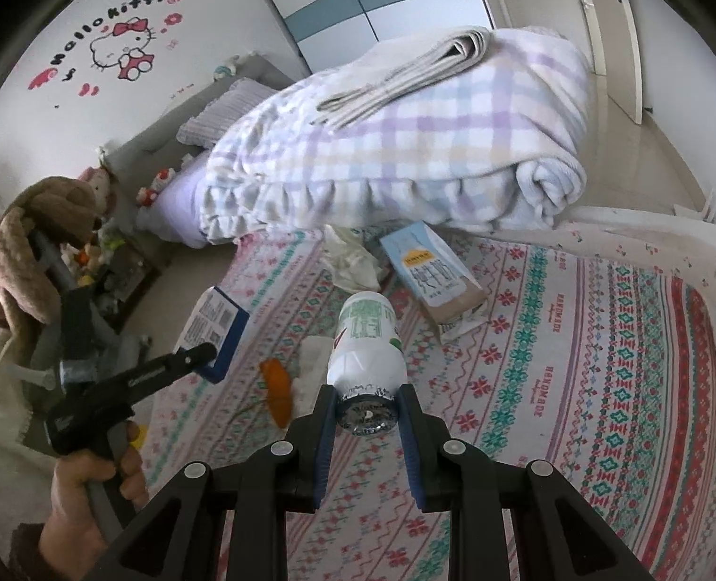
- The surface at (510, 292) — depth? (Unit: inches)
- roughly 9.1 in
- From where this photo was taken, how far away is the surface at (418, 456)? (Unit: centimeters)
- roughly 6.9 cm
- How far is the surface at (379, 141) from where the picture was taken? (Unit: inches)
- roughly 10.2 in
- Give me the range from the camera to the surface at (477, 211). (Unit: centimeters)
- roughly 24.8 cm
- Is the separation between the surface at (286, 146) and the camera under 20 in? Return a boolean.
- true
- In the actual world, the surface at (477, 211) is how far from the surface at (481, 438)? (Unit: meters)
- roughly 0.194 m
